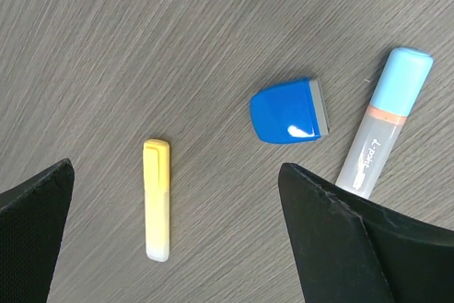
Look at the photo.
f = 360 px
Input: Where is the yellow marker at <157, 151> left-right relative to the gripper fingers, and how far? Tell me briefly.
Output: Maybe 0.9 in to the left.
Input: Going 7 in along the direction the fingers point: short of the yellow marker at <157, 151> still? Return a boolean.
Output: False
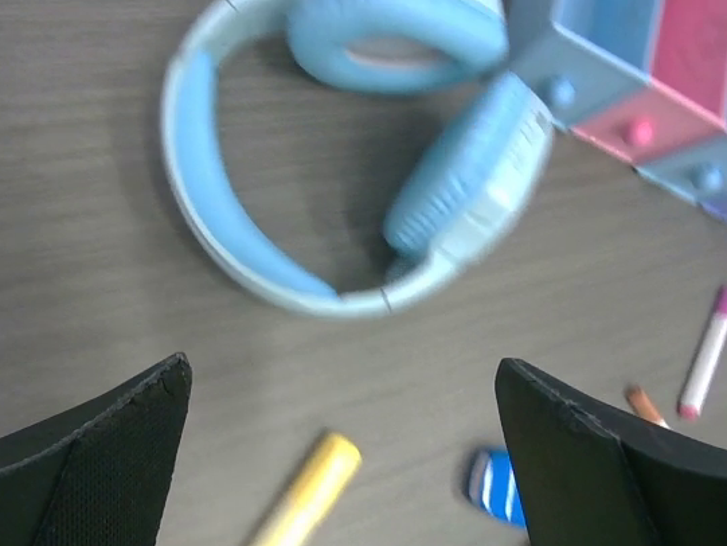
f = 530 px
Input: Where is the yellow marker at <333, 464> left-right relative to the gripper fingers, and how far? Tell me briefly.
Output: Maybe 0.4 in to the left.
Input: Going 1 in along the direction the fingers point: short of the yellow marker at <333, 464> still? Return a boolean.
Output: True
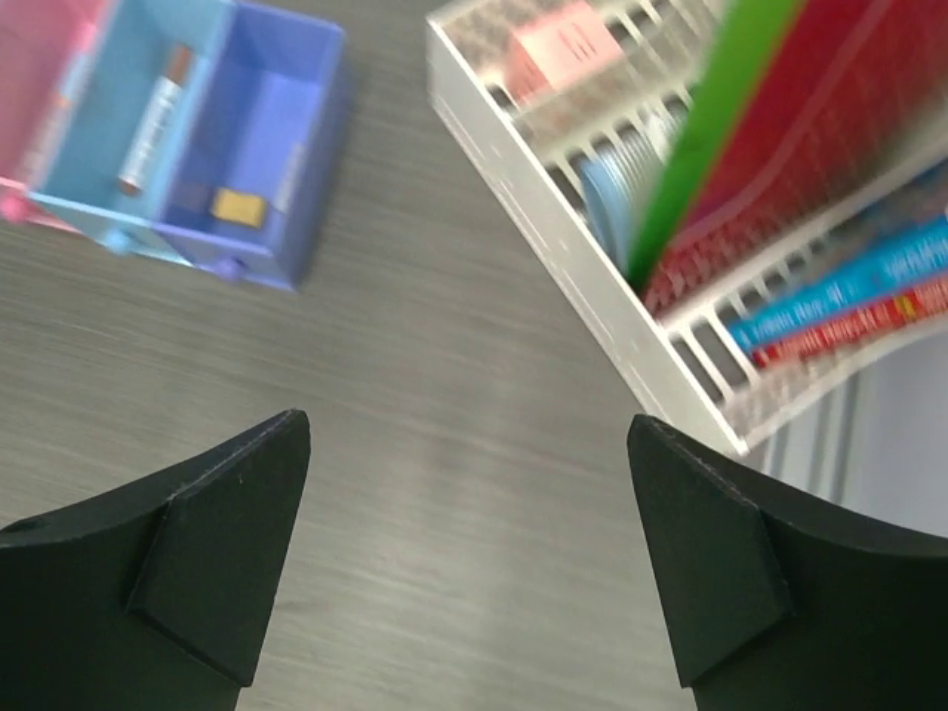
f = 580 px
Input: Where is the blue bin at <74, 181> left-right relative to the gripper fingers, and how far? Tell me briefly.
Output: Maybe 10.2 in to the left.
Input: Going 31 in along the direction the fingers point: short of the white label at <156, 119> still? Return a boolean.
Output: False
